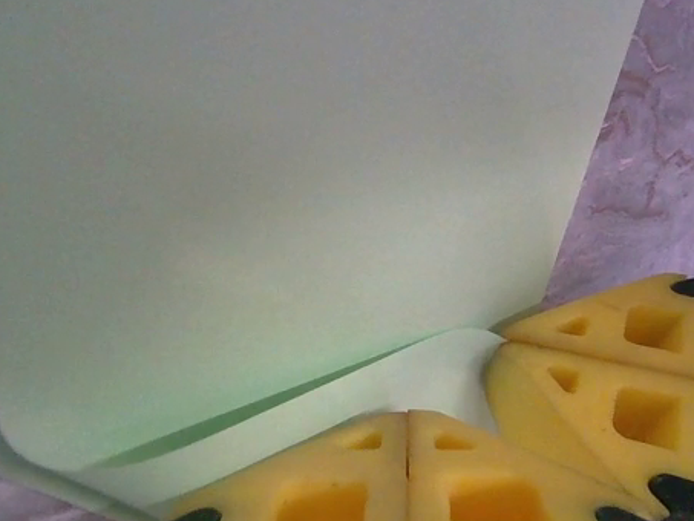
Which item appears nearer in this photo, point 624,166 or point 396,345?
point 396,345

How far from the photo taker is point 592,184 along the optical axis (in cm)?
12.6

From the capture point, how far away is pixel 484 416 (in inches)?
4.72

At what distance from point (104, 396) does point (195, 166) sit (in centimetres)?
2.8

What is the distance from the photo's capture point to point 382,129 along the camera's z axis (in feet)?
0.27

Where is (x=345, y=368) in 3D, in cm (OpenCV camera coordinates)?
(0.0, 1.7, 9.6)

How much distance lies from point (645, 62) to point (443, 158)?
0.211ft

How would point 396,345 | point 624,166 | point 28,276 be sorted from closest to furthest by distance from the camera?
point 28,276
point 396,345
point 624,166

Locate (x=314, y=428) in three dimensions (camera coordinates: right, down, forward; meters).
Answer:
(-0.004, 0.024, 0.089)

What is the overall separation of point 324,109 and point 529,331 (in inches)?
2.48

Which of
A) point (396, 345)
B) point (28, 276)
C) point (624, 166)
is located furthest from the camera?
point (624, 166)

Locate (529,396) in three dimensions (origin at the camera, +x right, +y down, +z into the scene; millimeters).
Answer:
(32, 24, 105)

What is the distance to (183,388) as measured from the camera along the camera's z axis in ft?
0.25

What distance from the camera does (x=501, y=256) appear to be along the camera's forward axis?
0.11m

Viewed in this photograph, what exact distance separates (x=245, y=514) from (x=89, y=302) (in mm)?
28

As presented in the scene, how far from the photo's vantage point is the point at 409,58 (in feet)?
0.27

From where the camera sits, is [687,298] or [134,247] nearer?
[134,247]

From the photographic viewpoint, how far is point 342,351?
3.69 inches

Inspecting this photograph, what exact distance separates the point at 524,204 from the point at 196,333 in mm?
66

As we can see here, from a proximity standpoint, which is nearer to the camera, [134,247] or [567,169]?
[134,247]

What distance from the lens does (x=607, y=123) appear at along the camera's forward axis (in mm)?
121

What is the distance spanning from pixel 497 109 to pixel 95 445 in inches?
2.93

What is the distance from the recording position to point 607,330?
11.0cm
